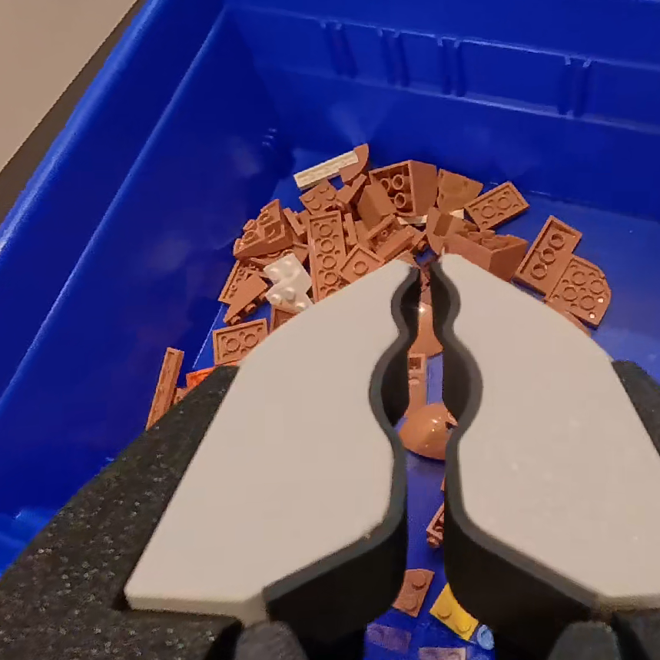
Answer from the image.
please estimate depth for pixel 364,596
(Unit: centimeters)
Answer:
7.4
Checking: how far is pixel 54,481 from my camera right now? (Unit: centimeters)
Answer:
23.1
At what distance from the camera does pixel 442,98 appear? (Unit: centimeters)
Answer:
24.0
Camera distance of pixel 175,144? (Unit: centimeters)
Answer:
24.2
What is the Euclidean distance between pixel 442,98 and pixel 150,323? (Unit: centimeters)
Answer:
14.4
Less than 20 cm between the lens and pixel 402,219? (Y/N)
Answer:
N
